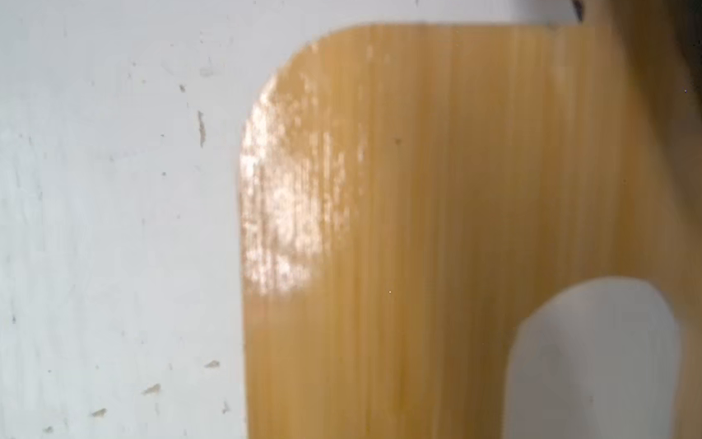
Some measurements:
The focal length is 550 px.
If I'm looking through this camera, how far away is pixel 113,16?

Around 18 cm

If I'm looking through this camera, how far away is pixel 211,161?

Around 18 cm

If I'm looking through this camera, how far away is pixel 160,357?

Around 17 cm

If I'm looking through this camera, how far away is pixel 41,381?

Around 16 cm

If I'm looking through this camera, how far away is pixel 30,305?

Around 17 cm

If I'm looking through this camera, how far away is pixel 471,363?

Around 8 cm

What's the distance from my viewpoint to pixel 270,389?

Around 8 cm

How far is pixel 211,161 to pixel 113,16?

Around 5 cm

